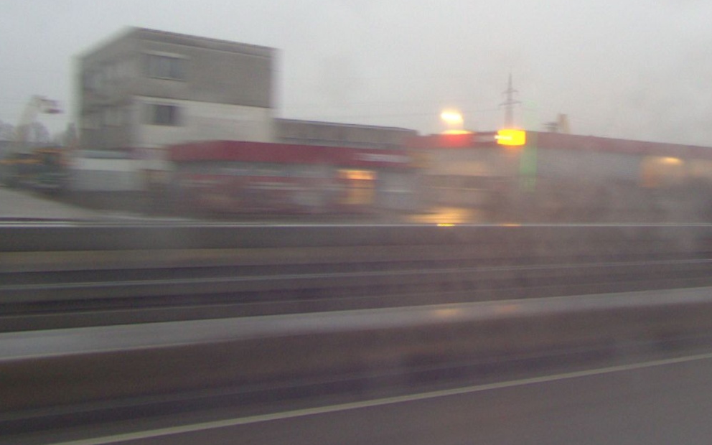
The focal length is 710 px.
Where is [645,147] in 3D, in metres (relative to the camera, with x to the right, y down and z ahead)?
(22.11, -5.51, 51.51)

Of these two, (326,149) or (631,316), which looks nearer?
(631,316)

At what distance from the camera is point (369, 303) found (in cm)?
640

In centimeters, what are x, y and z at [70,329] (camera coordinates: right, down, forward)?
(-205, 74, 550)

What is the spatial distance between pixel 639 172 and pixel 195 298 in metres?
25.0

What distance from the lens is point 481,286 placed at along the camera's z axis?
6874mm

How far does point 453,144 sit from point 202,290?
1880 inches

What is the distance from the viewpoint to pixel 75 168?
46491 mm

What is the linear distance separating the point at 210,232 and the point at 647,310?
5578mm

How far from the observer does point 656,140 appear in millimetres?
52290

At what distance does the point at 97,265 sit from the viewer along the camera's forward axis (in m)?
6.20

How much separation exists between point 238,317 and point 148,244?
0.90 m

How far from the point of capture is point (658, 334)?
7305 millimetres

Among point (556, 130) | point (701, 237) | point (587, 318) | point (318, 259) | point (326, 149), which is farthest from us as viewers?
point (556, 130)

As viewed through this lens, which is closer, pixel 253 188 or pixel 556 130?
pixel 253 188

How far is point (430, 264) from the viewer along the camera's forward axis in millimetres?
7380

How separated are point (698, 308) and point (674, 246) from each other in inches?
34.4

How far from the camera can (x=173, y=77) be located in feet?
177

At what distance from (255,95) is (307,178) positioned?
2446 centimetres

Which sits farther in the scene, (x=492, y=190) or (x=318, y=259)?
(x=492, y=190)

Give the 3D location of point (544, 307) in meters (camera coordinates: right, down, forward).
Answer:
(2.25, 0.98, 8.23)

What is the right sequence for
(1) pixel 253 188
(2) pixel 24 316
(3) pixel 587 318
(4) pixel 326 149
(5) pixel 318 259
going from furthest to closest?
(4) pixel 326 149
(1) pixel 253 188
(3) pixel 587 318
(5) pixel 318 259
(2) pixel 24 316

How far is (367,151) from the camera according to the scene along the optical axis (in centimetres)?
4084
